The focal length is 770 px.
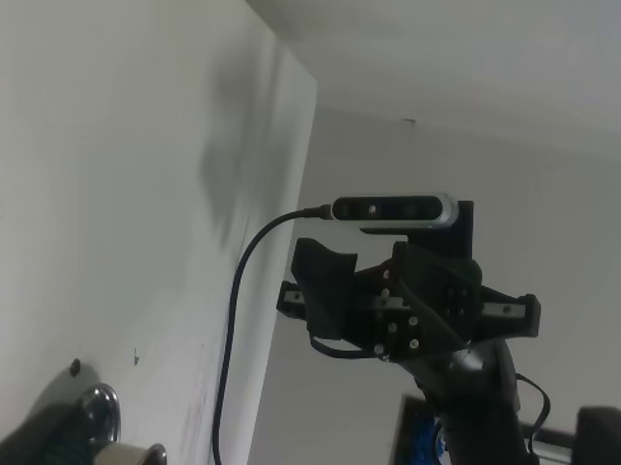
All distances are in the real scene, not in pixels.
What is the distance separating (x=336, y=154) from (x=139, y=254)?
510 millimetres

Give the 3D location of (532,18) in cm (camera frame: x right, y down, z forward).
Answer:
(13.6, -13.2, 47.8)

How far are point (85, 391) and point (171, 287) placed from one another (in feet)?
0.375

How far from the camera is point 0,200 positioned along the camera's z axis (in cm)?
26.1

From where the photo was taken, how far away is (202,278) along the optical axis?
0.538 meters

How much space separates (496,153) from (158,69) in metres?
0.568

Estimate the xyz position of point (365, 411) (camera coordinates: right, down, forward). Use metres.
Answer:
(0.066, 0.213, 0.915)

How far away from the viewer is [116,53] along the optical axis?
33.4 cm

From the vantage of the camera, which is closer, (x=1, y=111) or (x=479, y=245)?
(x=1, y=111)

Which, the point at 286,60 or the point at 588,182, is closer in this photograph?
the point at 286,60

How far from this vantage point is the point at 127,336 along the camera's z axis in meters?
0.410

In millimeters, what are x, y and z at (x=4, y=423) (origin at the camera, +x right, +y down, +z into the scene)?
(-115, 72, 293)

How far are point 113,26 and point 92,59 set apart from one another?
2.3cm

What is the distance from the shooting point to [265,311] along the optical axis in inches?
31.60

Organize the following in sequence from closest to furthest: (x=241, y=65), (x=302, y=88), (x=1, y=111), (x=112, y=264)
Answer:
(x=1, y=111)
(x=112, y=264)
(x=241, y=65)
(x=302, y=88)

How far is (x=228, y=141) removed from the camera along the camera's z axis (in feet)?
1.759

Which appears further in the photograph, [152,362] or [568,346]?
[568,346]

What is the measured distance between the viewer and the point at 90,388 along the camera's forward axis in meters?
0.366

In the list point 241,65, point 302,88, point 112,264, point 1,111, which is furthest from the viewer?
point 302,88

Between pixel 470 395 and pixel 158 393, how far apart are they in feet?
0.625

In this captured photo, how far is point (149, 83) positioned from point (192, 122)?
7.6cm

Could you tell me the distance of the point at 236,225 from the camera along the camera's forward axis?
602mm

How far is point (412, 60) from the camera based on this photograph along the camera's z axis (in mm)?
624
